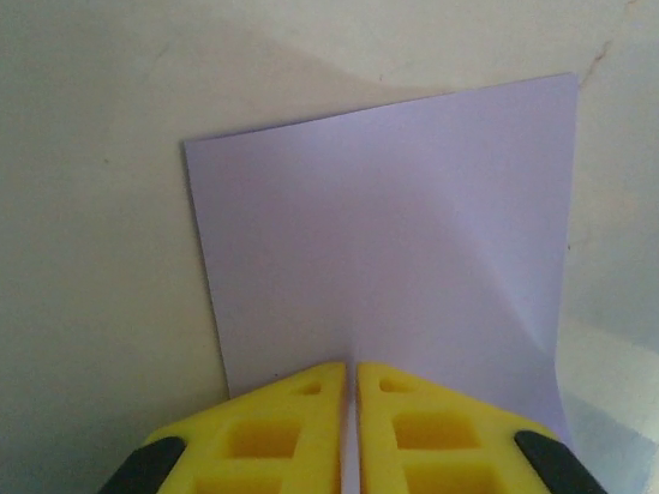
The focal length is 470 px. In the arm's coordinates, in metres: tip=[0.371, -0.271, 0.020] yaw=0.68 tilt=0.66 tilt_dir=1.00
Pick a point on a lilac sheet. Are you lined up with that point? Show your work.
Lilac sheet: at (388, 235)
Going straight down, the gripper lands at: (345, 383)
Gap right in the picture ~ 0.010 m
Gap up in the picture ~ 0.029 m
Picture right, in the arm's axes = (cos(yaw), sin(yaw)) = (cos(0.68), sin(0.68)) = (0.778, 0.629)
Picture up, in the arm's axes = (-sin(yaw), cos(yaw)) = (-0.629, 0.778)
Move = gap right * picture right + gap up * picture up = 0.010 * (0.778, 0.629) + 0.029 * (-0.629, 0.778) = (-0.010, 0.029) m
Target = tip + move = (0.371, -0.271) + (-0.010, 0.029) = (0.361, -0.242) m
Length of the move = sqrt((-0.010)**2 + 0.029**2) = 0.031 m
Lined up (within 0.02 m)? 0.031 >= 0.02, so no
